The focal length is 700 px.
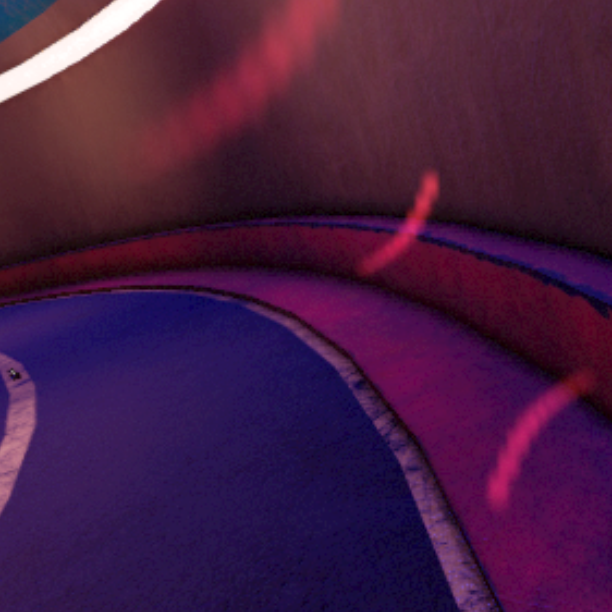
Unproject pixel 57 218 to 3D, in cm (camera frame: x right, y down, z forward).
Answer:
(-992, -363, 3236)

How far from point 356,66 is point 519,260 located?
20.6 feet

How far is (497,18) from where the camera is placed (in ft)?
22.6

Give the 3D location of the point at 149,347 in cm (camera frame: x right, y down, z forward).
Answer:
(-313, 89, 1592)

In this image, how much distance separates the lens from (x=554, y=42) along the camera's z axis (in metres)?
5.89

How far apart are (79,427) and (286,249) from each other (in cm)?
805

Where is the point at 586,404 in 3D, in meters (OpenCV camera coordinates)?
(2.72, 0.95, 6.32)

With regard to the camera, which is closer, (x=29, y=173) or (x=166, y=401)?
(x=166, y=401)

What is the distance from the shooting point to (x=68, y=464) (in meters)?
10.4

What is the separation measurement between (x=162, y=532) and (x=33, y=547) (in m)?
1.65

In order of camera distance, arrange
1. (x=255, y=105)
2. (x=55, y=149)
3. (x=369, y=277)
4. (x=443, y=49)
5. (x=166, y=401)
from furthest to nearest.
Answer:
1. (x=55, y=149)
2. (x=255, y=105)
3. (x=369, y=277)
4. (x=166, y=401)
5. (x=443, y=49)

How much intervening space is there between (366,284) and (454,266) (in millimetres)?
4998

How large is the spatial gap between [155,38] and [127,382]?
12.4 meters

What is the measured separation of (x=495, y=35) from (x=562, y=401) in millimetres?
3855

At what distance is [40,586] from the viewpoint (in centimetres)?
728

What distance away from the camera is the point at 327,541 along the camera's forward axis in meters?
6.08

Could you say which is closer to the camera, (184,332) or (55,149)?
(184,332)

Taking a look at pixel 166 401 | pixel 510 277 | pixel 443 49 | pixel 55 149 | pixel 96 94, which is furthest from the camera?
pixel 55 149

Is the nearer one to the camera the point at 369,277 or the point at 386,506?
the point at 386,506

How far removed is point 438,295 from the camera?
10.7 meters

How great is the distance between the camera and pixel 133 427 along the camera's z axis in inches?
431

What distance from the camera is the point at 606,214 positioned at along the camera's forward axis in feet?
19.4

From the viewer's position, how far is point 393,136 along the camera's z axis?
38.3 ft
